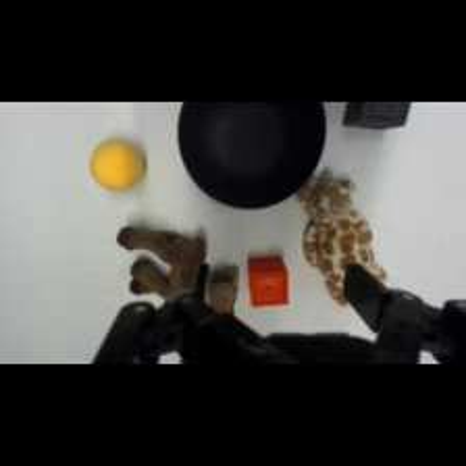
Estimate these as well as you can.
Prompt: What gripper opening do I need for the red cube seen at (267, 281)? In centimeters, please. Roughly is fine. Answer in a sentence.
Response: The width of the red cube seen at (267, 281) is 6 centimeters.

Prompt: Between the black bowl seen at (252, 150) and the giraffe toy seen at (340, 238), what's the distance? In centimeters, please. Roughly is fine. Answer in a sentence.
Response: Taking depth into account, the black bowl seen at (252, 150) and the giraffe toy seen at (340, 238) are 18 centimeters apart.

